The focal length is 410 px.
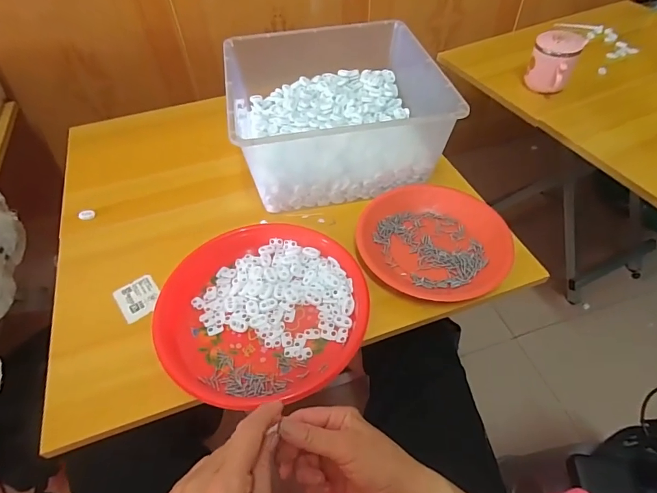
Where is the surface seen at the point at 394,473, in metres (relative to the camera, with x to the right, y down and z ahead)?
(0.052, 0.180, 0.322)

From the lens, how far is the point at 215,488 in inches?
10.55

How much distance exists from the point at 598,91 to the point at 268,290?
860 millimetres

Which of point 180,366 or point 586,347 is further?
point 586,347

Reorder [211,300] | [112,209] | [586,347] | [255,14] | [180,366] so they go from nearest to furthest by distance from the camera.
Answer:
1. [180,366]
2. [211,300]
3. [112,209]
4. [255,14]
5. [586,347]

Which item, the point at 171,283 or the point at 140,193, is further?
the point at 140,193

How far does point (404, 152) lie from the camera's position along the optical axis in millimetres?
570

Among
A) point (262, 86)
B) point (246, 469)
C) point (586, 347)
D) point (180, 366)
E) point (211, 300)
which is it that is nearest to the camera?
point (246, 469)

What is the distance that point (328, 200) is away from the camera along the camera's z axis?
0.585m

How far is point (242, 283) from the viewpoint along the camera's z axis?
49.9cm

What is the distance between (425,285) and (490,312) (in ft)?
1.891

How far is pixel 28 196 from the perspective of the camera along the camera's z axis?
88.5 centimetres

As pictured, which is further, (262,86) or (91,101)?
(91,101)

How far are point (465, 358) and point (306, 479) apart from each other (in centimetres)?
69.7

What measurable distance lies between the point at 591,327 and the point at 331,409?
939mm

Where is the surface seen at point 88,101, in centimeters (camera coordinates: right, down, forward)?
(-52.5, -31.8, 88.7)

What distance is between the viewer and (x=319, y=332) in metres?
0.464

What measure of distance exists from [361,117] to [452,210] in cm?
20.8

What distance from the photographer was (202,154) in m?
0.712

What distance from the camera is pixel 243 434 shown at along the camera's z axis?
29.5 cm

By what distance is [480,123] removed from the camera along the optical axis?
4.704 ft

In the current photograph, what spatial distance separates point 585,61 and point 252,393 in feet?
3.160

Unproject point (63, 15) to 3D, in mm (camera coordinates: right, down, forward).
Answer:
(-504, -437, 770)
